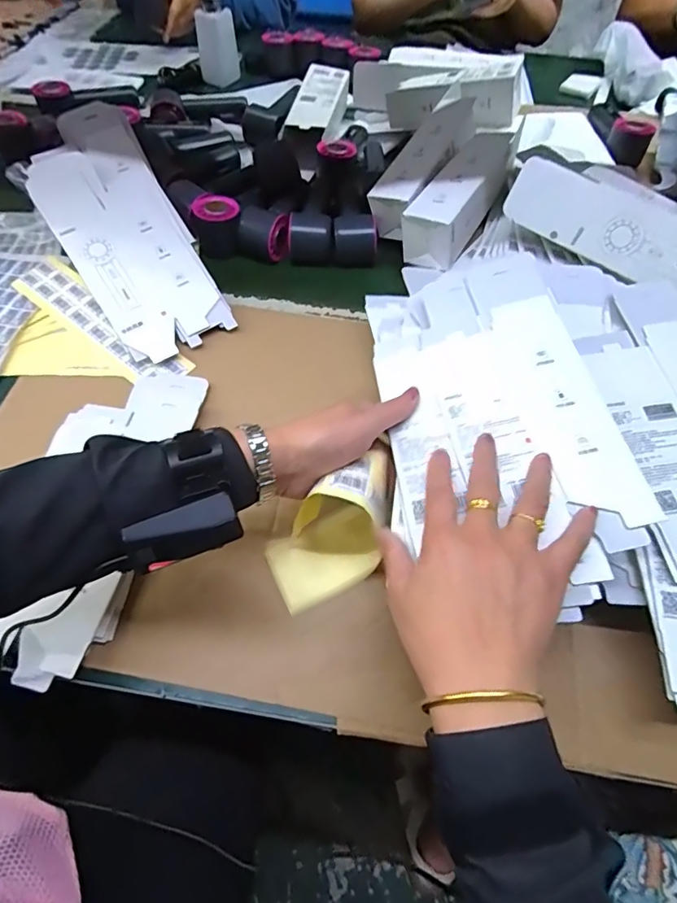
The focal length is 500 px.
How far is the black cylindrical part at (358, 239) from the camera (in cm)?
65.2
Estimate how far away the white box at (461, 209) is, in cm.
61.5
